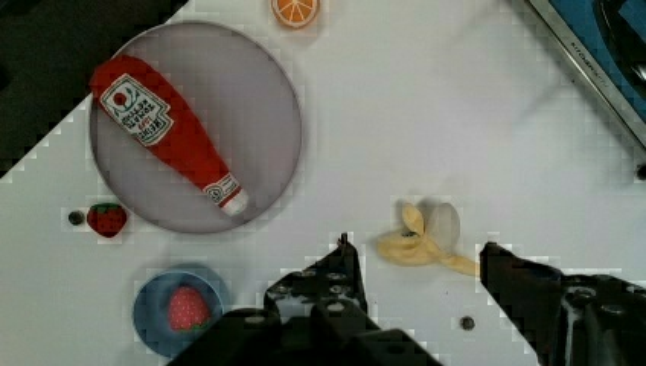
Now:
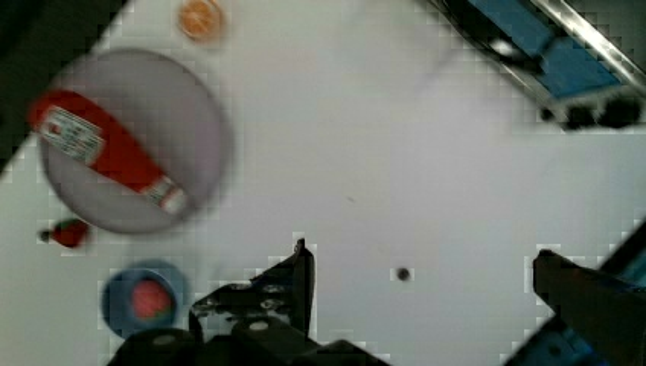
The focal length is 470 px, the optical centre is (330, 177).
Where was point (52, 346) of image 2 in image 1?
out of view
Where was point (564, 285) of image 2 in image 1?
on the gripper
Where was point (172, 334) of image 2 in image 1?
on the gripper
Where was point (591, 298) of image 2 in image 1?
on the gripper
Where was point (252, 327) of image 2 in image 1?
on the gripper
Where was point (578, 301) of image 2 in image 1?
on the gripper
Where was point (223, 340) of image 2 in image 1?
on the gripper
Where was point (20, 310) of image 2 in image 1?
out of view
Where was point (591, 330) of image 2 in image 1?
on the gripper
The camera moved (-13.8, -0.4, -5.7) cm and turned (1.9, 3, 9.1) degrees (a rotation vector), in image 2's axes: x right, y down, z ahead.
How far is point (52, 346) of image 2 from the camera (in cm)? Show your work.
In image 1: out of view, so can't triangulate
Estimated depth ≈ 61.0 cm
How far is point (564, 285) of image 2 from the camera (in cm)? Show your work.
In image 1: it moves with the camera, so can't triangulate
Estimated depth ≈ 14.8 cm
